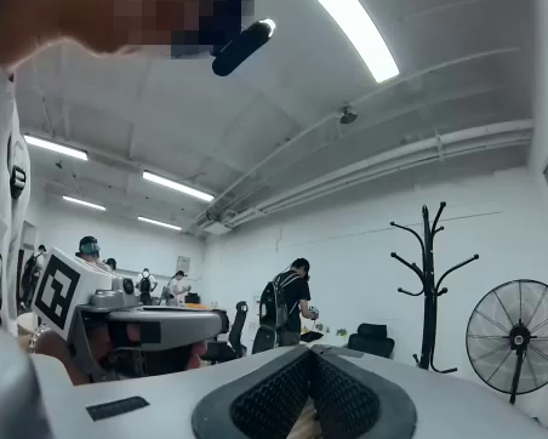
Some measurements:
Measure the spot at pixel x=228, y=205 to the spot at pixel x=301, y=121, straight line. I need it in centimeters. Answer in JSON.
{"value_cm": 263}

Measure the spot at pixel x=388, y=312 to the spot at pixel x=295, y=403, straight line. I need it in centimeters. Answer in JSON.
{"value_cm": 214}

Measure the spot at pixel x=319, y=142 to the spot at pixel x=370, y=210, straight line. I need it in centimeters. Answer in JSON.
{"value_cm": 129}

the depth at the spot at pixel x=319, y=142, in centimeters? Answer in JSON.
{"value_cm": 269}

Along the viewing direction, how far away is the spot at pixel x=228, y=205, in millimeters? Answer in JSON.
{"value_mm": 4473}

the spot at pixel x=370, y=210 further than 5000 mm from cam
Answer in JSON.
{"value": false}

